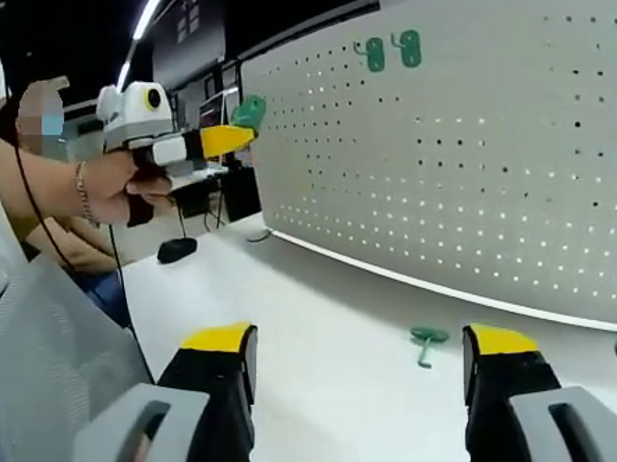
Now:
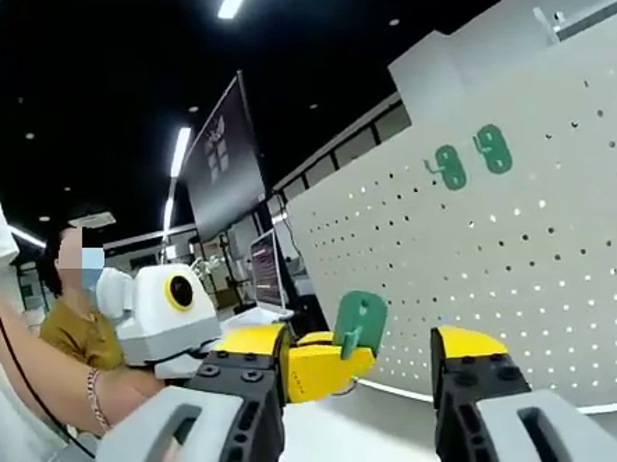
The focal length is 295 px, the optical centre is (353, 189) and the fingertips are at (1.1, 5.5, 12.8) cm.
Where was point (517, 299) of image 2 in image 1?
[422, 190]
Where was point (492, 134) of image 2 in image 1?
[412, 36]
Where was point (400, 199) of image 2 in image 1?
[332, 71]
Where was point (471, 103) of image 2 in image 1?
[409, 9]
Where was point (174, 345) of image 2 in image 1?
[145, 131]
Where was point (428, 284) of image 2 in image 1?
[342, 153]
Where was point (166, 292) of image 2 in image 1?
[144, 98]
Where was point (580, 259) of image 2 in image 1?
[480, 173]
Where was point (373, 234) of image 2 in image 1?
[306, 97]
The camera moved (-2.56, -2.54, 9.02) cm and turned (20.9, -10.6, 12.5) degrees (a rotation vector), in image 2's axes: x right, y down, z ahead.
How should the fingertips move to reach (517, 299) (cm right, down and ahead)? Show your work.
Match in image 1: (422, 190)
Lens distortion: too large to triangulate
Depth by eye ≈ 24.3 cm
Right of the camera ≈ 16.1 cm
Down from the camera ≈ 10.8 cm
Offset = (right, down, depth) - fingertips = (16.1, 10.8, 24.3) - (1.1, 5.5, 12.8) = (15.0, 5.3, 11.5) cm
Is that point where the fingertips would close? no
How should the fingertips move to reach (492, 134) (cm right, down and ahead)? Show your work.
Match in image 1: (412, 36)
Lens distortion: too large to triangulate
Depth by eye ≈ 24.1 cm
Right of the camera ≈ 12.4 cm
Down from the camera ≈ -5.0 cm
Offset = (right, down, depth) - fingertips = (12.4, -5.0, 24.1) - (1.1, 5.5, 12.8) = (11.3, -10.5, 11.3) cm
Is that point where the fingertips would close? no
